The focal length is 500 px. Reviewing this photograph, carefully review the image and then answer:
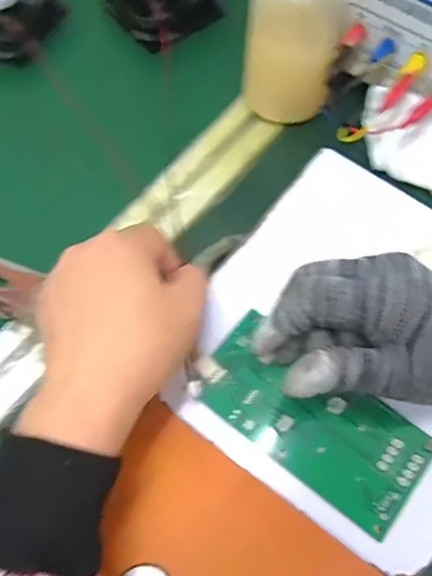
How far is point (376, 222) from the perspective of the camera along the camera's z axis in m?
0.335

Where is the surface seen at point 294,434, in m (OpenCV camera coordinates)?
(0.045, 0.082, 0.275)

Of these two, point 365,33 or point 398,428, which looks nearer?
point 398,428

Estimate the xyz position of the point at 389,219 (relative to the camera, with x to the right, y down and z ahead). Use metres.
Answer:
(0.116, -0.045, 0.335)

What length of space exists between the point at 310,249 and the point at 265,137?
0.364 feet

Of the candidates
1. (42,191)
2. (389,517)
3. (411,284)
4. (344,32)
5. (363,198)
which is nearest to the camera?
(411,284)

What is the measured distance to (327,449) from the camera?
271 mm

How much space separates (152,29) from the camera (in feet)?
1.418

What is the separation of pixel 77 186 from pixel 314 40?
12.70 inches

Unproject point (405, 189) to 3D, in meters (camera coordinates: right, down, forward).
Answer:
(0.134, -0.069, 0.358)

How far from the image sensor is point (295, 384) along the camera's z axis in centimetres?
23.6

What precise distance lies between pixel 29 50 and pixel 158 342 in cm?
31.6

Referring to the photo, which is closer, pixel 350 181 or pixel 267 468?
pixel 267 468

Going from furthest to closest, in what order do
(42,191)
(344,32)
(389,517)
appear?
(42,191)
(344,32)
(389,517)

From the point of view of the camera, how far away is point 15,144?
54.6 centimetres

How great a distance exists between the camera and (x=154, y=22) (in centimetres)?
43.0

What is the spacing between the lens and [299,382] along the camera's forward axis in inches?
9.32

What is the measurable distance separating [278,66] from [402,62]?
0.094 metres

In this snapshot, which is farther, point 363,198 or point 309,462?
point 363,198

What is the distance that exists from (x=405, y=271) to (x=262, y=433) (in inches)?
4.67

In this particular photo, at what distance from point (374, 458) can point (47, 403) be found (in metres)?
0.175

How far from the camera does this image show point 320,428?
276 millimetres

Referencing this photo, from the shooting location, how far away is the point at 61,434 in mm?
198
